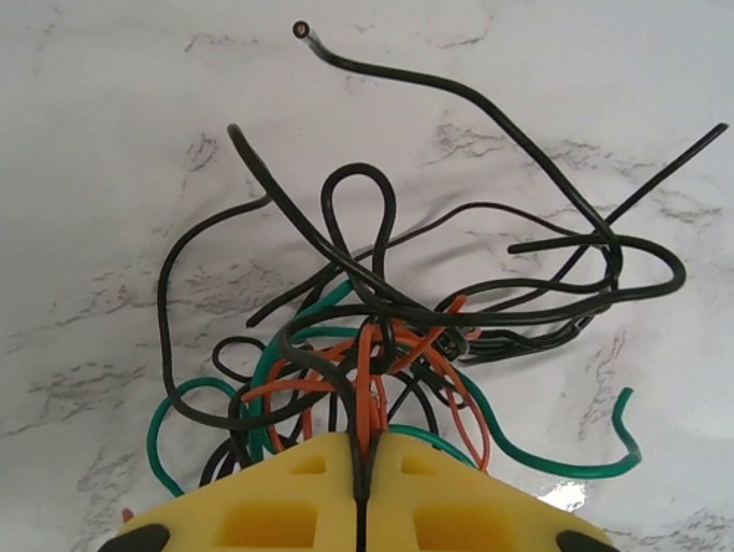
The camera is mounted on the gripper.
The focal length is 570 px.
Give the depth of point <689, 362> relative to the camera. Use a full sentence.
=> The range from the camera to point <689, 362> is 22.2 cm.
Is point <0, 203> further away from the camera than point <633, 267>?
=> Nope.
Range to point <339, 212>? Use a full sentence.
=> The camera is separated from point <339, 212> by 19.3 cm.
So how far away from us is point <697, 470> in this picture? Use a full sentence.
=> The distance from the camera to point <697, 470> is 21.6 cm.
